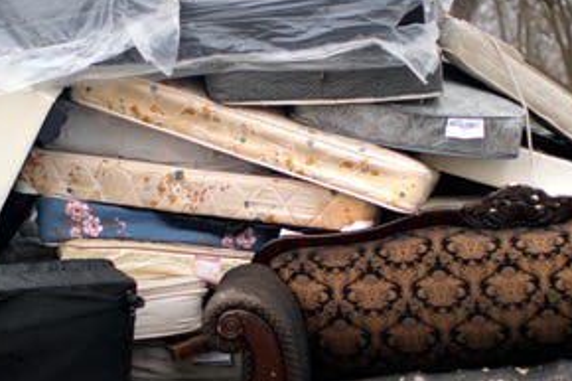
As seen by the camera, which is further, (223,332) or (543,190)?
(543,190)

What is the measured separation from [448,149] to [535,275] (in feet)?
2.37

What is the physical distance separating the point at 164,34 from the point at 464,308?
147cm

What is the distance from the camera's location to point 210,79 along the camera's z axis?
15.7 ft

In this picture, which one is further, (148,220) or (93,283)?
(148,220)

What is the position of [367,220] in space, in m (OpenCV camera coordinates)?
(0.31, 0.11, 4.66)

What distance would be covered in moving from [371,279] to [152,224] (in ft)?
3.40

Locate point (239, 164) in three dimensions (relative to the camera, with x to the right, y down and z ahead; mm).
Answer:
(-184, -101, 4805)

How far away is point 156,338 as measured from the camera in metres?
4.61

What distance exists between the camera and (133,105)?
4.74m

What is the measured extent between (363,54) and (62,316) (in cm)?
152

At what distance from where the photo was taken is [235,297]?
3711 millimetres

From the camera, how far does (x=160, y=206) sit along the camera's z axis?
15.6 ft

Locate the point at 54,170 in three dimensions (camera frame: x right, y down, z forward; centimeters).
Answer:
(-93, -8, 483)

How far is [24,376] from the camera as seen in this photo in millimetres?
3859

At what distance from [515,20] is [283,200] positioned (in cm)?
2143

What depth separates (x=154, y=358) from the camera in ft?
15.2

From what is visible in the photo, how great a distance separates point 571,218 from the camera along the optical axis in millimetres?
4200

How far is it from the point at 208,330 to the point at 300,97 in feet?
4.25

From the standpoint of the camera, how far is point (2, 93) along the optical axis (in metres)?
4.61

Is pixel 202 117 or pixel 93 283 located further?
pixel 202 117
